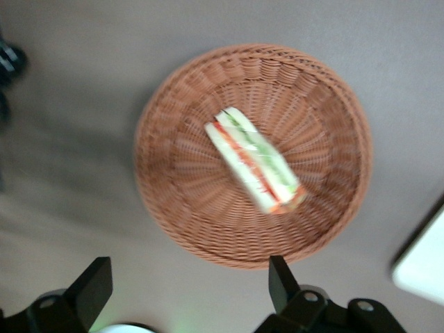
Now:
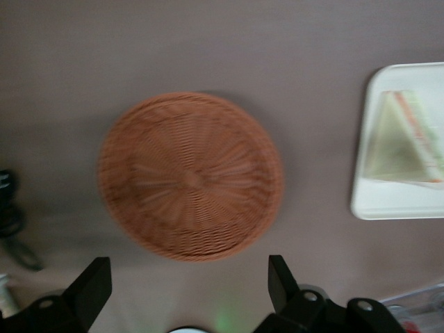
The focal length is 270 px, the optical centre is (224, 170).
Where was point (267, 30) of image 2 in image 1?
[424, 37]
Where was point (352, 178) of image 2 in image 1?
[410, 237]
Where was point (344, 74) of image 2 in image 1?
out of view
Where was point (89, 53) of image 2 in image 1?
out of view
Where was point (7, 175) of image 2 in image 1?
[17, 54]
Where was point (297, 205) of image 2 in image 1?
[339, 241]
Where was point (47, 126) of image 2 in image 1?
[104, 20]
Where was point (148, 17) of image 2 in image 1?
out of view
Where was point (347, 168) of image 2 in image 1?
[412, 225]
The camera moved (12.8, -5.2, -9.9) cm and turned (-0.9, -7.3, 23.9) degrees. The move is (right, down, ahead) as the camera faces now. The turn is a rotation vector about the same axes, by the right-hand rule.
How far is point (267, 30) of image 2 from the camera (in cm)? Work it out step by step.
Same point in image 1: (424, 37)
Lens distortion: small
With the camera's turn undone = (424, 37) rotated by (0.9, 7.3, -23.9) degrees = (401, -66)
Disparity in x = 401 - 267 = 134 px
Pixels from centre = 401 - 224 = 177 px
Depth = (focal length * move right - pixels from centre * move ahead) / disparity = (270 * 12.8 - 177 * (-9.9)) / 134 = (3456 - (-1752.3)) / 134 = 5208.3 / 134 = 38.9 cm
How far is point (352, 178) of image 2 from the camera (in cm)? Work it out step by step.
Same point in image 1: (410, 237)
Lens distortion: small
With the camera's turn undone = (410, 237) rotated by (0.9, 7.3, -23.9) degrees = (477, 142)
Disparity in x = 477 - 352 = 125 px
Pixels from centre = 477 - 224 = 253 px
Depth = (focal length * move right - pixels from centre * move ahead) / disparity = (270 * 12.8 - 253 * (-9.9)) / 125 = (3456 - (-2504.7)) / 125 = 5960.7 / 125 = 47.7 cm
